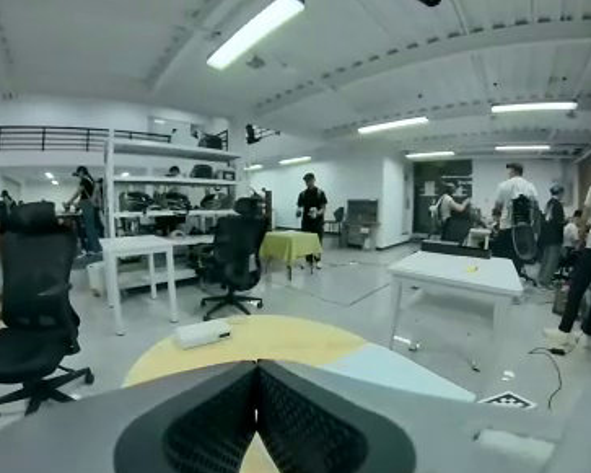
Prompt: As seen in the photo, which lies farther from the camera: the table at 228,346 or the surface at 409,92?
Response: In this photo, of the table at 228,346 and the surface at 409,92, the more distant one is the surface at 409,92.

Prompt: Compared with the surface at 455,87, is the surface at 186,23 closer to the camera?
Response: Yep

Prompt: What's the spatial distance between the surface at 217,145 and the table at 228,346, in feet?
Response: From the surface at 217,145 to the table at 228,346 it is 10.2 ft.

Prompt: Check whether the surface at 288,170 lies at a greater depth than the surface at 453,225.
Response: Yep

